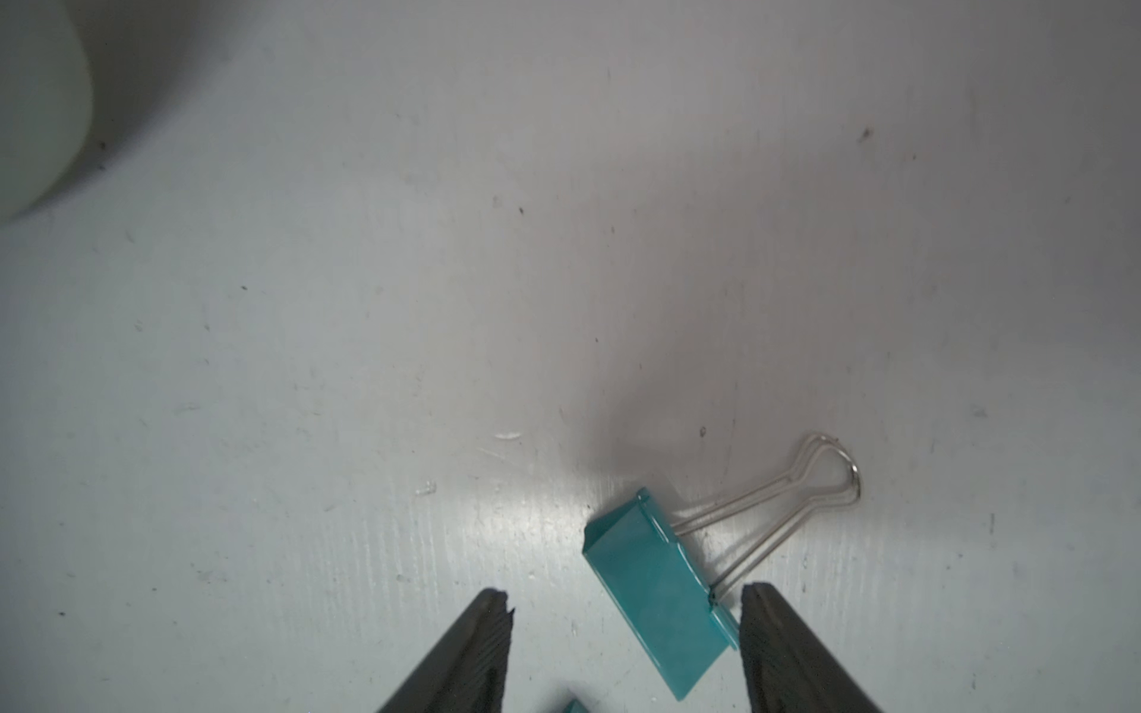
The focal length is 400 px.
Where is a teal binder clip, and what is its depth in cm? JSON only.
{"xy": [683, 625], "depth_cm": 11.9}
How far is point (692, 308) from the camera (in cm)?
11.4
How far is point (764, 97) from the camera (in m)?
0.104
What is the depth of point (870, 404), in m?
0.111
